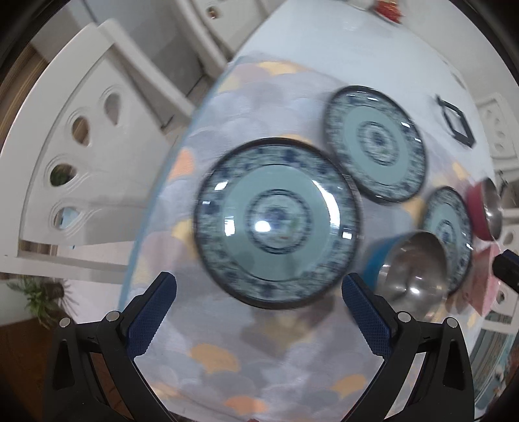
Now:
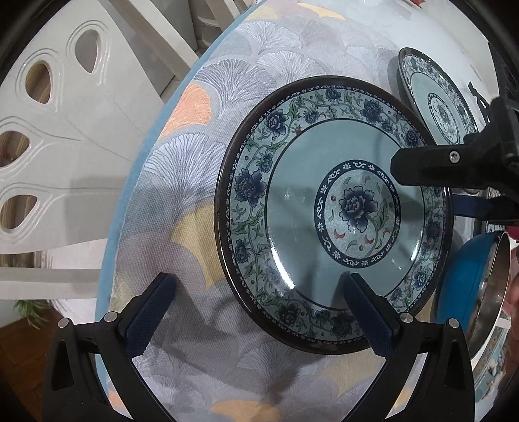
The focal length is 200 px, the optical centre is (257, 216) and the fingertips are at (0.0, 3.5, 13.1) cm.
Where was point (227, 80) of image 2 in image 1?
[202, 145]
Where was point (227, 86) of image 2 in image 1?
[202, 149]
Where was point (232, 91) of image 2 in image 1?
[204, 152]
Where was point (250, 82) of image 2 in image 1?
[215, 145]
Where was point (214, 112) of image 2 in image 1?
[194, 166]
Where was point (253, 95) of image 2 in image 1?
[216, 155]
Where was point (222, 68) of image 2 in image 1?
[200, 137]
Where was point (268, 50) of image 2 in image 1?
[229, 118]
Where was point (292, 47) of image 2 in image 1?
[245, 113]
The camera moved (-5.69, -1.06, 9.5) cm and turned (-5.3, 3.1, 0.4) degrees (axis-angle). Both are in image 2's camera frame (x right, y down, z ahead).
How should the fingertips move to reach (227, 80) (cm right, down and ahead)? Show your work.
In image 1: (202, 145)
Lens distortion: too large to triangulate
Estimated depth: about 11.2 cm
Right of the camera: about -2.0 cm
Down from the camera: about -9.3 cm
From the fingertips = (right, down, depth) - fingertips = (-2.0, -9.3, 11.2) - (0.0, 3.5, 13.1) = (-2.0, -12.8, -1.9) cm
Is that point where the fingertips would close? no
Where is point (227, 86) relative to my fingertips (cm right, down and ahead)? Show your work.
In image 1: (202, 149)
Lens distortion: too large to triangulate
Estimated depth: about 11.2 cm
Right of the camera: about -2.0 cm
Down from the camera: about -8.7 cm
From the fingertips = (right, down, depth) - fingertips = (-2.0, -8.7, 11.2) - (0.0, 3.5, 13.1) = (-2.0, -12.2, -1.9) cm
Is that point where the fingertips would close? no
